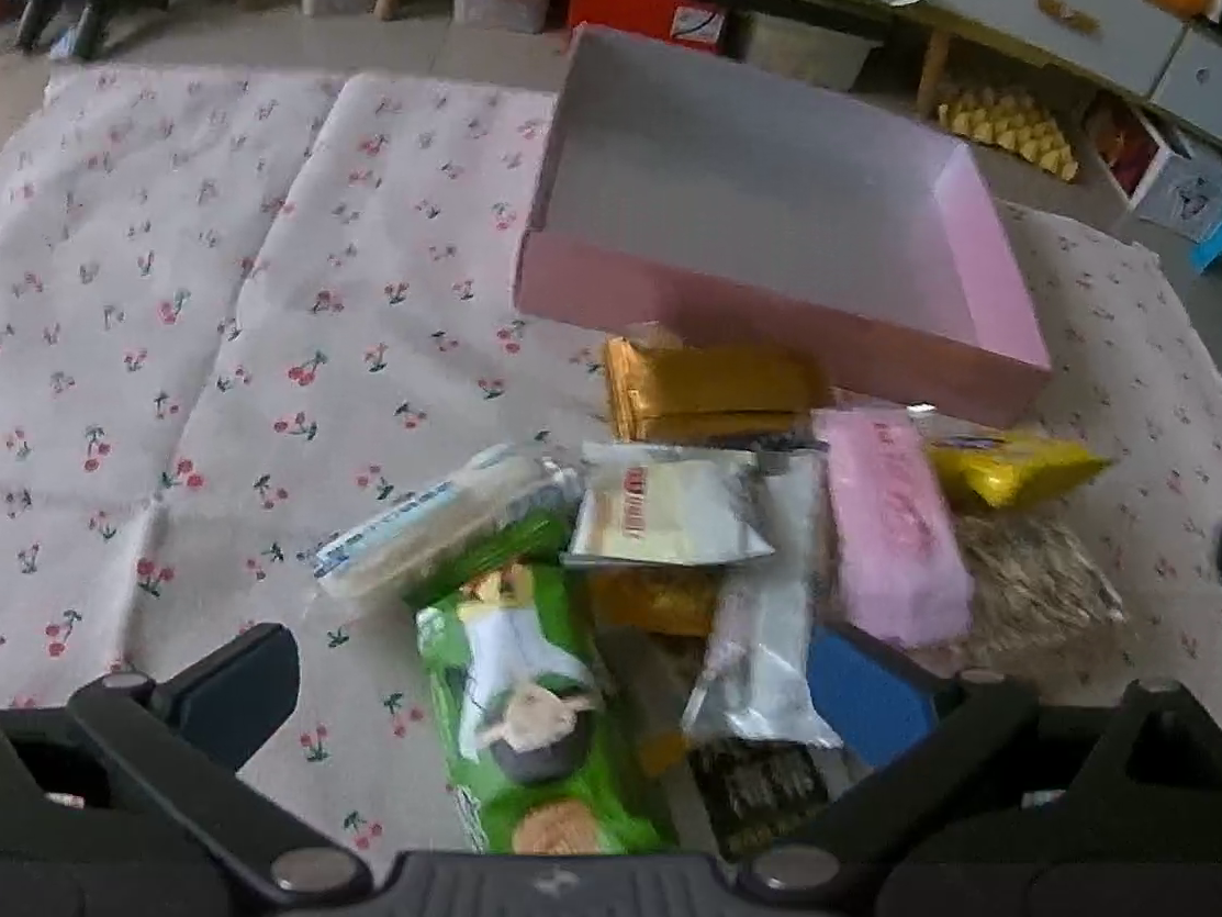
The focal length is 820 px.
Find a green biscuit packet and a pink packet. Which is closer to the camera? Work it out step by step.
Green biscuit packet: at (545, 778), depth: about 19.5 cm
Pink packet: at (904, 579), depth: about 22.6 cm
Compare the depths: 19.5 < 22.6
Closer: green biscuit packet
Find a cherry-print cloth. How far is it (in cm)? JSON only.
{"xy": [215, 311], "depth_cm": 32.4}
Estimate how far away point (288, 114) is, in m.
0.410
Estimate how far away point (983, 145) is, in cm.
114.7
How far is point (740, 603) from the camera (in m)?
0.227
